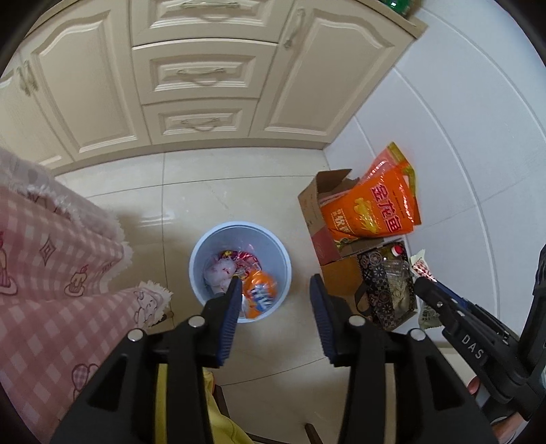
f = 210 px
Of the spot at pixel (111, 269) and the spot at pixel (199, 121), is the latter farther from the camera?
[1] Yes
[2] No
[1]
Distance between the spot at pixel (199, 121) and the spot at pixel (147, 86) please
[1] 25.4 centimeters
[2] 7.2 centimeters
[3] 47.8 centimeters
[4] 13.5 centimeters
[1]
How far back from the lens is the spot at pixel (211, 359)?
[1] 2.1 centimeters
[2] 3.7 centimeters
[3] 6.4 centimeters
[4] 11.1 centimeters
[3]
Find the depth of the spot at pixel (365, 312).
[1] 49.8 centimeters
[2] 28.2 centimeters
[1]
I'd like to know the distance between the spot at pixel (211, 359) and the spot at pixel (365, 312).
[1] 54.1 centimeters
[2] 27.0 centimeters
[1]
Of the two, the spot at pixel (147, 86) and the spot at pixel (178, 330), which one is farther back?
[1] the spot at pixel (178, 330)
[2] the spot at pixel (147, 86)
[2]
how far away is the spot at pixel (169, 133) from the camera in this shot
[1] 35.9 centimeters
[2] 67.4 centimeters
[2]
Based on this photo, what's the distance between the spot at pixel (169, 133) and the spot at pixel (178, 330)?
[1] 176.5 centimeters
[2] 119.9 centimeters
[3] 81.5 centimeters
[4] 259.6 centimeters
[3]
